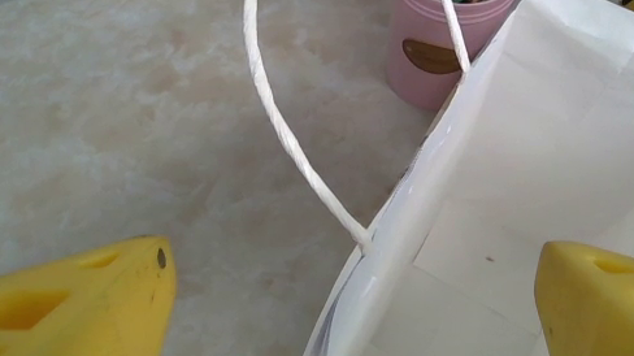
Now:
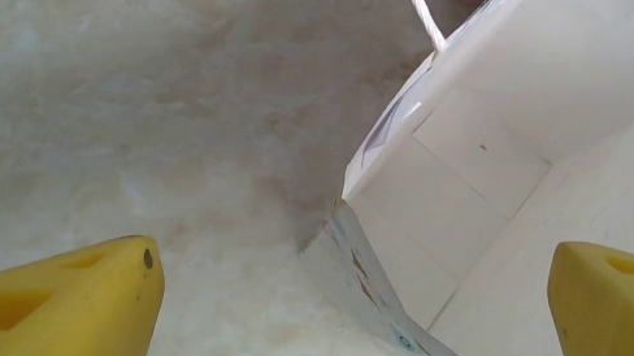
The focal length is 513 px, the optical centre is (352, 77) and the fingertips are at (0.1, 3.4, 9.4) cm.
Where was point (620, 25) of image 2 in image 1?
[577, 122]
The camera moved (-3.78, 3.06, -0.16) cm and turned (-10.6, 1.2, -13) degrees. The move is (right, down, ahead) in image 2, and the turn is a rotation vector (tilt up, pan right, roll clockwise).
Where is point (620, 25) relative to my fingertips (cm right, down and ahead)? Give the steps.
Match in image 1: (577, 122)
Lens distortion: small
Without the rotation = (577, 122) rotated by (10.6, -1.2, 13) degrees = (558, 75)
Shift in x = 558 - 620 = -62 px
Pixels from centre = 558 - 352 = 206 px
Depth = (focal length * move right - pixels from centre * move ahead) / shift = (513 * (-3.78) - 206 * (-0.16)) / (-62) = (-1939.14 - (-32.96)) / (-62) = -1906.18 / (-62) = 30.7 cm
Right of the camera = (x - centre x) * depth / focal length = (620 - 352) * 30.7 / 513 = 16.0 cm
Down from the camera = (y - centre y) * depth / focal length = (25 - 77) * 30.7 / 513 = -3.1 cm
From the fingertips = (right, down, depth) - fingertips = (16.0, -3.1, 30.7) - (0.1, 3.4, 9.4) = (15.9, -6.5, 21.3) cm
Would closing now pinch that exact spot? no
